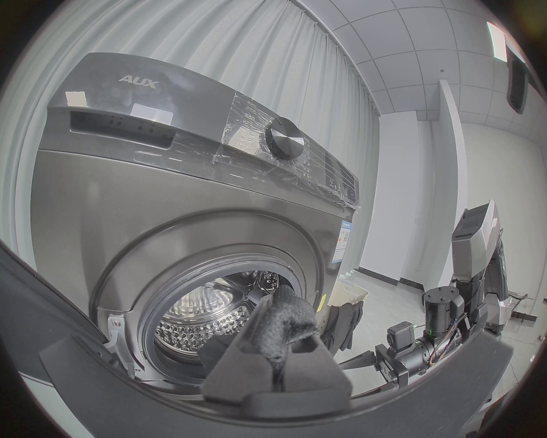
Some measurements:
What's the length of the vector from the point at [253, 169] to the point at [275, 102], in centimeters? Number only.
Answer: 89.0
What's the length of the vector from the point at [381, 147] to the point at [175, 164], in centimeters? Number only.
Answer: 292.0
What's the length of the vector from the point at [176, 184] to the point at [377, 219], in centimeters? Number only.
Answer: 259.0
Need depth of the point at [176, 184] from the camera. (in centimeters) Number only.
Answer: 12.9
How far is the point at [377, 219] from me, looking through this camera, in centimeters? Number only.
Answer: 203.8
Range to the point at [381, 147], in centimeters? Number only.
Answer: 199.7
